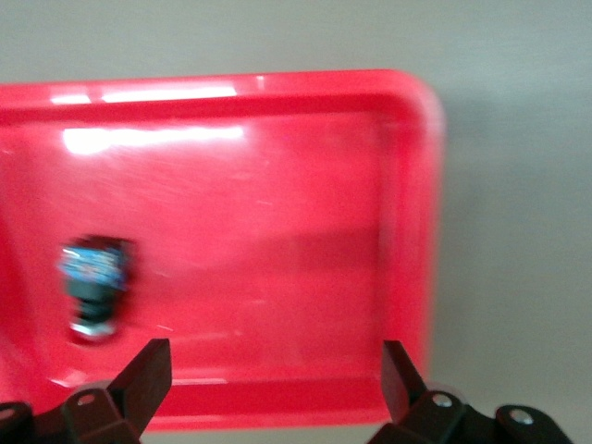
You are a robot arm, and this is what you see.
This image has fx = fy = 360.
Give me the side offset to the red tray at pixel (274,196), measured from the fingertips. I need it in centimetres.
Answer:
Should be 0.8 cm to the left.
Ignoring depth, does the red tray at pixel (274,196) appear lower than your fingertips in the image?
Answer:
No.
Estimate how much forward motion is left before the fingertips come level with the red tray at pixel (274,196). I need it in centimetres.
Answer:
10.4 cm.
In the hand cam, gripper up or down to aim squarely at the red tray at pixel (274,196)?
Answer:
Up, in the image.
